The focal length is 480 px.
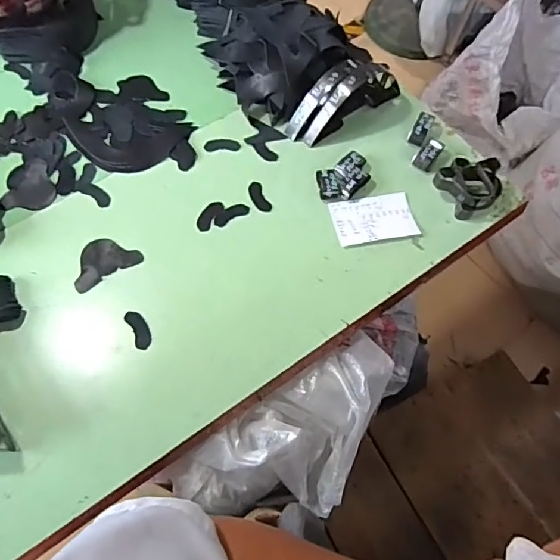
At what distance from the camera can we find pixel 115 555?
0.822 feet

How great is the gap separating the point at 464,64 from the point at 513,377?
971 mm

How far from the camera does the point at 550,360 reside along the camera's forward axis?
64.87 inches

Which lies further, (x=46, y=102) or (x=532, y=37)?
(x=532, y=37)

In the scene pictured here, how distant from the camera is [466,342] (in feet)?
5.363

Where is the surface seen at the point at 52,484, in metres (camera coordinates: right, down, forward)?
(-0.338, 0.304, 0.673)

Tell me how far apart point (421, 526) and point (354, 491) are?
0.202m

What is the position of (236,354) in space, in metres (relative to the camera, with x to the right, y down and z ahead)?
(-0.074, 0.125, 0.786)

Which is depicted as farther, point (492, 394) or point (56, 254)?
point (492, 394)

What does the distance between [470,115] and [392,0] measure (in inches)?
34.31

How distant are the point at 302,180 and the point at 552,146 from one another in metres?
0.979

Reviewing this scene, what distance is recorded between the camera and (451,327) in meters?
1.629

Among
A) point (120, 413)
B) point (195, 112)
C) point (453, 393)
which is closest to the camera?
point (120, 413)

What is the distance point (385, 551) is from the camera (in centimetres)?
130.7

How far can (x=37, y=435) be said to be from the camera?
70.8 cm

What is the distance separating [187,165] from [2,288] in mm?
415

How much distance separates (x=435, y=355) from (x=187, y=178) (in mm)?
1087

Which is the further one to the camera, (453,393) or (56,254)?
(453,393)

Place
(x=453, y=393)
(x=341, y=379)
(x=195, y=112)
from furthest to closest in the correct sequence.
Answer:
(x=453, y=393), (x=195, y=112), (x=341, y=379)

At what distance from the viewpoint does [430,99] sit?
1652 mm

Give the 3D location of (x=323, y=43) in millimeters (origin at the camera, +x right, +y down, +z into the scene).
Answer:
(84, -476, 991)

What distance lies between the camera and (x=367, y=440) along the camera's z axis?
1.339 m

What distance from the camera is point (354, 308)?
85.3cm
